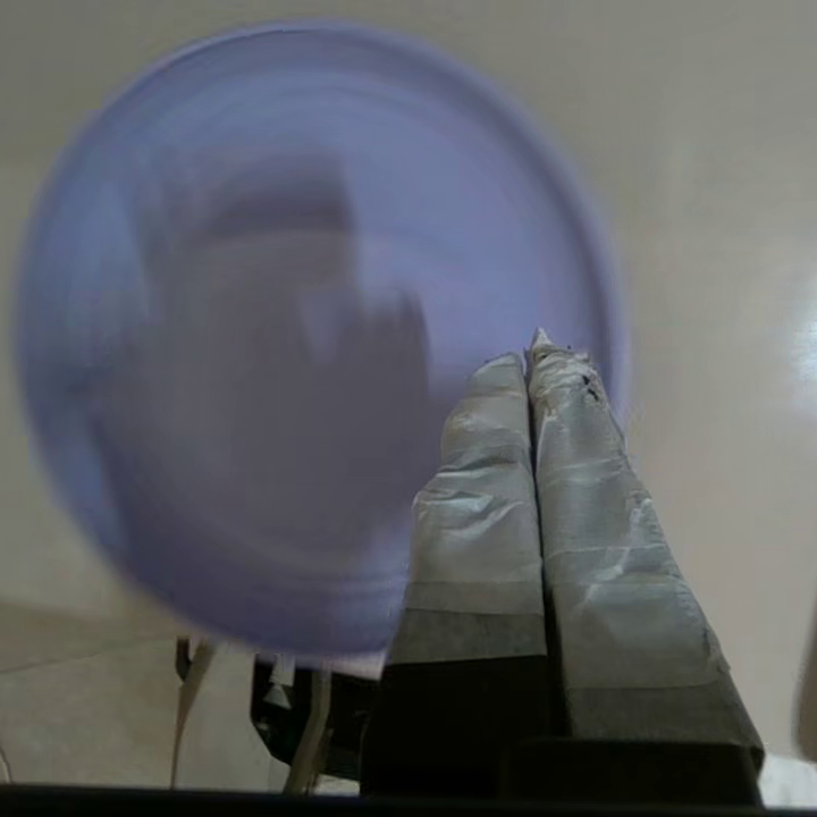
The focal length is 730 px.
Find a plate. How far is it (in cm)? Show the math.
Pixel: (306, 340)
Opposite edges: (96, 542), (503, 99)
Apparent span = sqrt((503 - 96)^2 + (542 - 99)^2) = 602 px
Actual span: about 19.9 cm
Depth = focal length * actual span / apparent span = 730 * 19.9 / 602 = 24.1 cm
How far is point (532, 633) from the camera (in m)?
0.081
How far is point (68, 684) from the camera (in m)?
1.272
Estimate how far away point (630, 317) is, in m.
0.229
